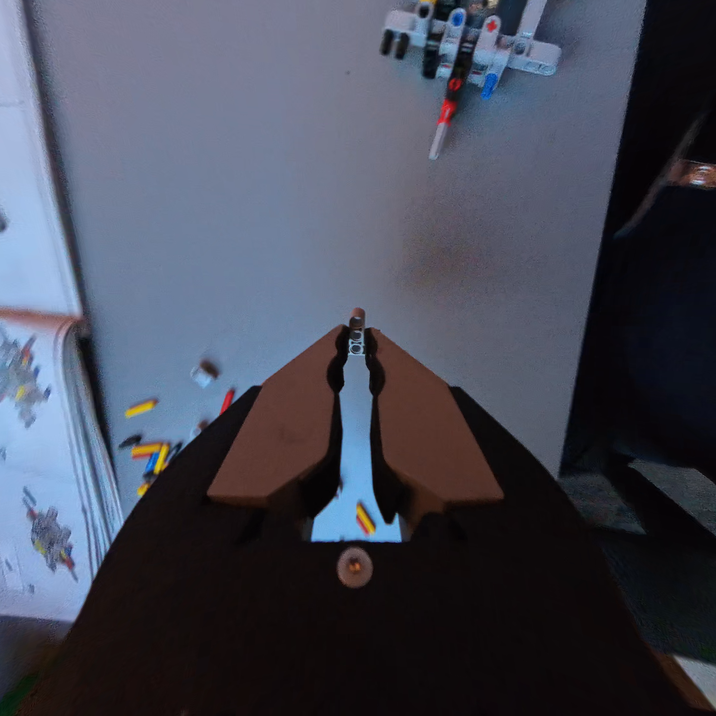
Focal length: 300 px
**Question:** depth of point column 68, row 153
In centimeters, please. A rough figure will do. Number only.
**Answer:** 19

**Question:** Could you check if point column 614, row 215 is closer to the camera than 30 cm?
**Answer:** Yes.

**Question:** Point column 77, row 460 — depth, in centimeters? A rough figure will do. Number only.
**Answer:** 22

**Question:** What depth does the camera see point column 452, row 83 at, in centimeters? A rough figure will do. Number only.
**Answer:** 15

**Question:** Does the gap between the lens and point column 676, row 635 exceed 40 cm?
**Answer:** No.

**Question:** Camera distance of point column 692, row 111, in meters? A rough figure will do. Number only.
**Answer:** 0.19

